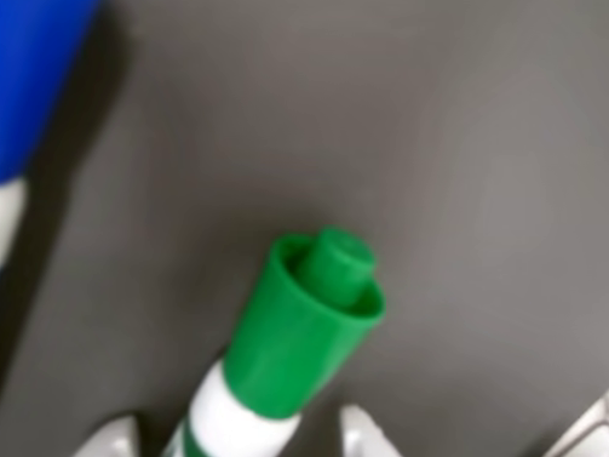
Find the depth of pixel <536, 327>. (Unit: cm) 9.6 cm
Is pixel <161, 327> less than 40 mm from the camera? no
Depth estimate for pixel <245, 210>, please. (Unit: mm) 67 mm
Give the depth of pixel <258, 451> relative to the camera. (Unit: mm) 76 mm
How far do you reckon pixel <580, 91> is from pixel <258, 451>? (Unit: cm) 8.2 cm
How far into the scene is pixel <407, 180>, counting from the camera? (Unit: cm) 7.0 cm
